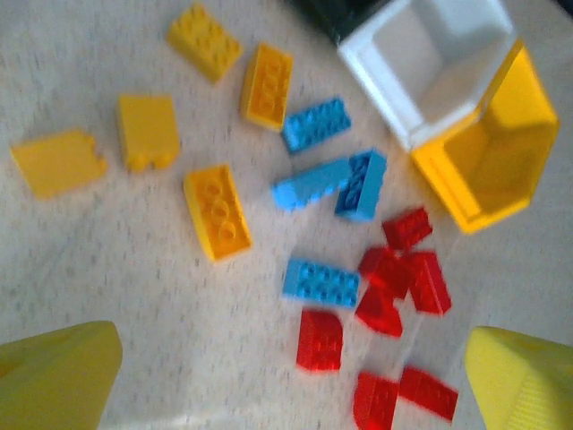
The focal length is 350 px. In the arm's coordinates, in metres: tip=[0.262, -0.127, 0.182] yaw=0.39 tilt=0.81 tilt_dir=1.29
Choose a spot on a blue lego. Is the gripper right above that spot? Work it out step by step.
Blue lego: at (356, 203)
Going straight down, the gripper lands at: (155, 291)
Gap right in the picture ≈ 0.160 m
Gap up in the picture ≈ 0.071 m
Picture right, in the arm's axes = (cos(yaw), sin(yaw)) = (cos(0.39), sin(0.39)) = (0.925, 0.380)
Picture up, in the arm's axes = (-sin(yaw), cos(yaw)) = (-0.380, 0.925)
Move = gap right * picture right + gap up * picture up = 0.160 * (0.925, 0.380) + 0.071 * (-0.380, 0.925) = (0.121, 0.126) m
Goal = tip + move = (0.262, -0.127) + (0.121, 0.126) = (0.383, -0.001) m
Distance to move = sqrt(0.121^2 + 0.126^2) = 0.175 m
Lined up (within 0.02 m)? 0.175 >= 0.02, so no
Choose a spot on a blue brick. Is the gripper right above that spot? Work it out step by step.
Blue brick: at (313, 125)
Going straight down, the gripper lands at: (155, 291)
Gap right in the picture ≈ 0.117 m
Gap up in the picture ≈ 0.134 m
Picture right, in the arm's axes = (cos(yaw), sin(yaw)) = (cos(0.39), sin(0.39)) = (0.925, 0.380)
Picture up, in the arm's axes = (-sin(yaw), cos(yaw)) = (-0.380, 0.925)
Move = gap right * picture right + gap up * picture up = 0.117 * (0.925, 0.380) + 0.134 * (-0.380, 0.925) = (0.057, 0.168) m
Goal = tip + move = (0.262, -0.127) + (0.057, 0.168) = (0.319, 0.041) m
Distance to move = sqrt(0.057^2 + 0.168^2) = 0.177 m
Lined up (within 0.02 m)? 0.177 >= 0.02, so no
